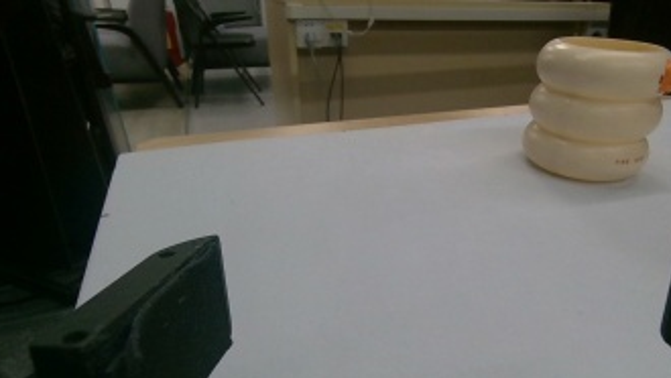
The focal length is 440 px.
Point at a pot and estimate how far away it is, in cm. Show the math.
Pixel: (596, 106)
Opposite edges: (532, 98), (660, 119)
Span in the image = sqrt((660 - 532)**2 + (119 - 98)**2) = 130 px
Actual span ~ 9.8 cm
Distance from the camera = focal length * actual span / span in the image = 440 * 9.8 / 130 = 33.2 cm
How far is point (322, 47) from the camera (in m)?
1.482
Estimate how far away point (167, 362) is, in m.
0.070
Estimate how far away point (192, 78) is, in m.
3.307
